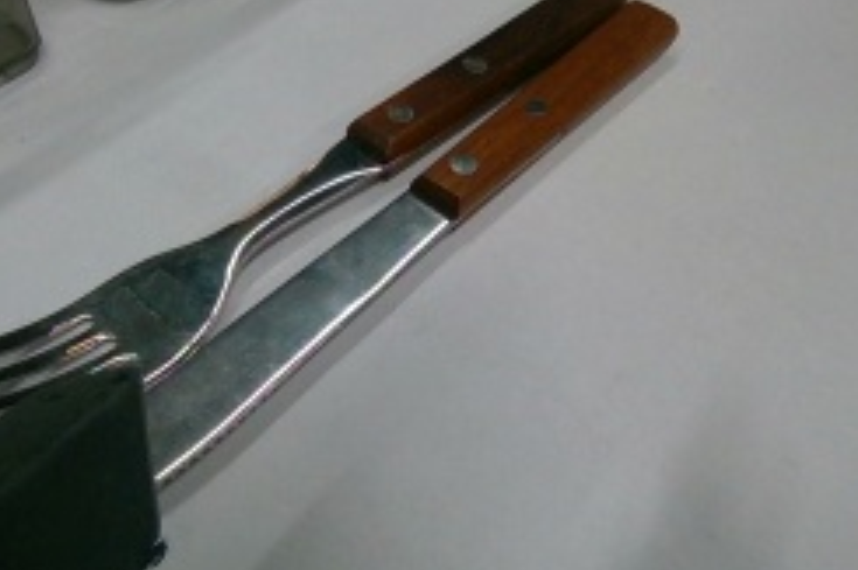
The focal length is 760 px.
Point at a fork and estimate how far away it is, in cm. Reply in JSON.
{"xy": [141, 316], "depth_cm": 13.6}
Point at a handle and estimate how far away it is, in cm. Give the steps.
Pixel: (485, 71)
Edges: (476, 47), (507, 93)
Apparent size = sqrt((507 - 476)^2 + (93 - 47)^2) = 55 px
Real size ≈ 1.4 cm
Depth = focal length * real size / apparent size = 760 * 1.4 / 55 = 19.3 cm
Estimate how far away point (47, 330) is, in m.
0.132
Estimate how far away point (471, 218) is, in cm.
16.2
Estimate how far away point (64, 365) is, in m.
0.129
